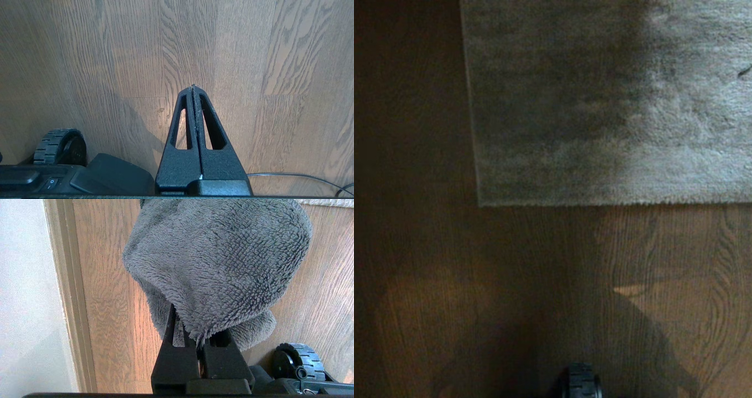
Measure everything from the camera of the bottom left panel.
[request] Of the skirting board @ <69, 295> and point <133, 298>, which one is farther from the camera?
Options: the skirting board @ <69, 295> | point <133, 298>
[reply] point <133, 298>
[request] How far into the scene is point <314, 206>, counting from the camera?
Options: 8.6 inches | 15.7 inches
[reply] 15.7 inches
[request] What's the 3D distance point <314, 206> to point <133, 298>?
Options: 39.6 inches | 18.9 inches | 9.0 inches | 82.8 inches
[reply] 18.9 inches
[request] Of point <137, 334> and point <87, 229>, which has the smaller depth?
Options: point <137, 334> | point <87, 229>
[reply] point <87, 229>
